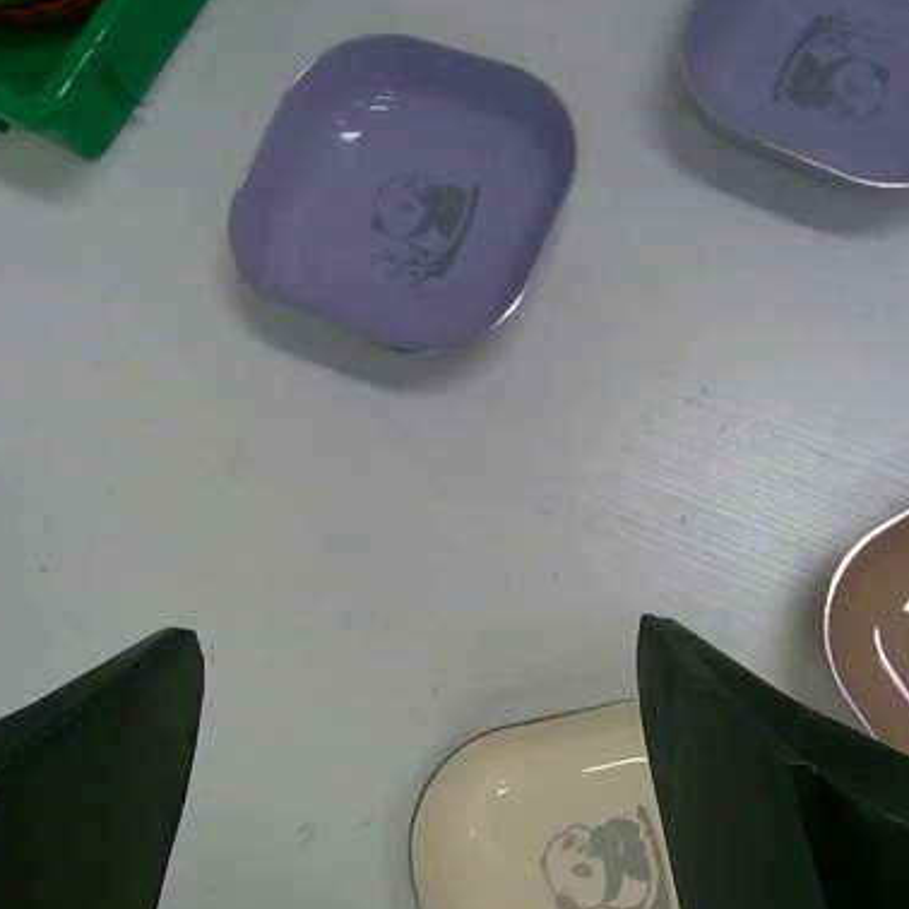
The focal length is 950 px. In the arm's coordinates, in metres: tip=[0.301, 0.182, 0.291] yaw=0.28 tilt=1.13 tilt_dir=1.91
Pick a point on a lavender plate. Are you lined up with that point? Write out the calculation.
Lavender plate: pixel (402, 191)
Going straight down, the gripper lands at: (520, 719)
Gap right in the image ≈ -0.051 m
Gap up in the image ≈ 0.248 m
Image right, in the arm's axes = (cos(yaw), sin(yaw)) = (cos(0.28), sin(0.28)) = (0.961, 0.276)
Image up, in the arm's axes = (-sin(yaw), cos(yaw)) = (-0.276, 0.961)
Move = gap right × image right + gap up × image up = -0.051 × (0.961, 0.276) + 0.248 × (-0.276, 0.961) = (-0.117, 0.224) m
Goal = tip + move = (0.301, 0.182) + (-0.117, 0.224) = (0.184, 0.406) m
Length of the move = √((-0.117)² + 0.224²) = 0.253 m
Lined up (within 0.02 m)? 0.253 ≥ 0.02, so no
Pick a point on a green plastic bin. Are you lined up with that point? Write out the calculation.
Green plastic bin: pixel (70, 82)
Going straight down, the gripper lands at: (520, 719)
Gap right in the image ≈ -0.192 m
Gap up in the image ≈ 0.279 m
Image right, in the arm's axes = (cos(yaw), sin(yaw)) = (cos(0.28), sin(0.28)) = (0.961, 0.276)
Image up, in the arm's axes = (-sin(yaw), cos(yaw)) = (-0.276, 0.961)
Move = gap right × image right + gap up × image up = -0.192 × (0.961, 0.276) + 0.279 × (-0.276, 0.961) = (-0.262, 0.215) m
Goal = tip + move = (0.301, 0.182) + (-0.262, 0.215) = (0.039, 0.397) m
Length of the move = √((-0.262)² + 0.215²) = 0.339 m
Lined up (within 0.02 m)? 0.339 ≥ 0.02, so no
